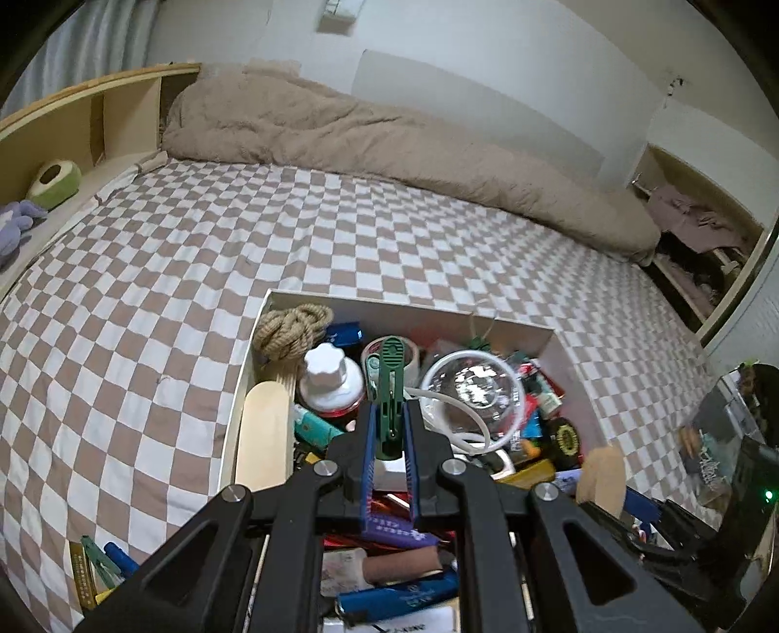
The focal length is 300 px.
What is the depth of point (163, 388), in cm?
24.9
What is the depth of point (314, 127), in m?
0.68
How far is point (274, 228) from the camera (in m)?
0.49
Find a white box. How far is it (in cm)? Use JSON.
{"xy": [273, 298], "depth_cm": 24.0}
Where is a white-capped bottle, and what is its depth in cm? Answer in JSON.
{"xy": [332, 381], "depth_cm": 20.8}
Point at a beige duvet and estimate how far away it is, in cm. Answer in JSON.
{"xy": [390, 140], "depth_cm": 73.8}
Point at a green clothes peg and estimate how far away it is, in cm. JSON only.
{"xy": [390, 389], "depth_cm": 12.6}
